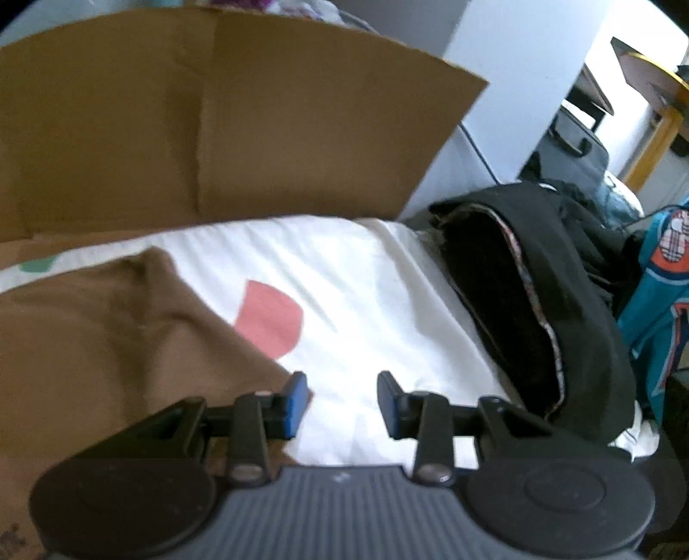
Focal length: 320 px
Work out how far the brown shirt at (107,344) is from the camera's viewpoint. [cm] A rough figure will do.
It's roughly 17 cm from the lens.
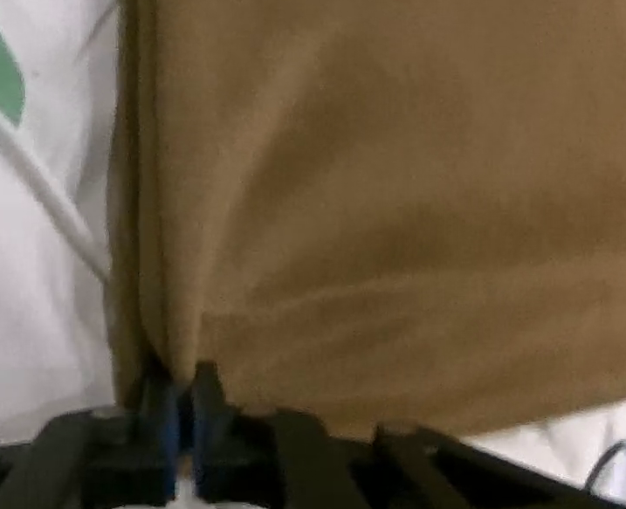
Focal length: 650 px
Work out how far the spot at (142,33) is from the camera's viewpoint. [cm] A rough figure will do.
It's roughly 18 cm from the lens.
